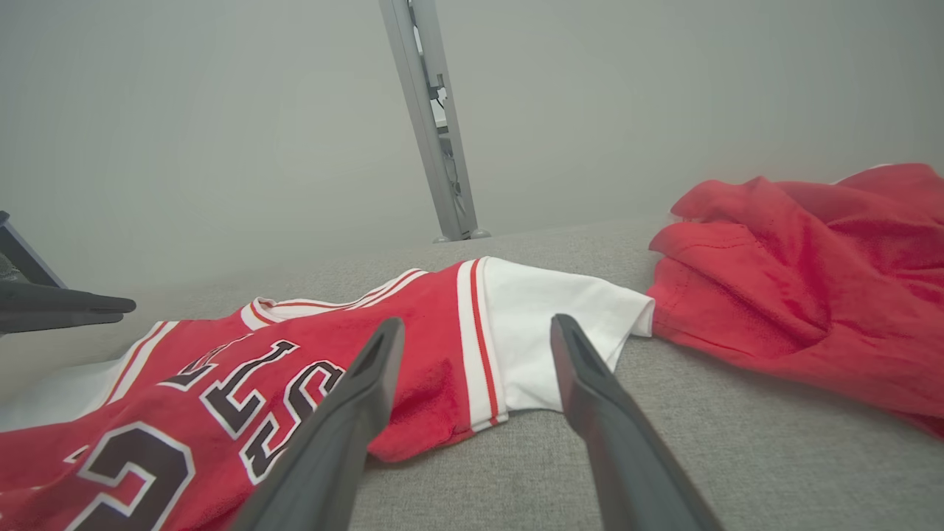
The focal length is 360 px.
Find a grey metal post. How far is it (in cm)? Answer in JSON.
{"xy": [431, 125], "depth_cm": 57.1}
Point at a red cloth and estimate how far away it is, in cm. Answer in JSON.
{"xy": [811, 295], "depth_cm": 18.2}
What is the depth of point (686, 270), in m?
0.21
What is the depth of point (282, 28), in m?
0.51
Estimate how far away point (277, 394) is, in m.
0.19
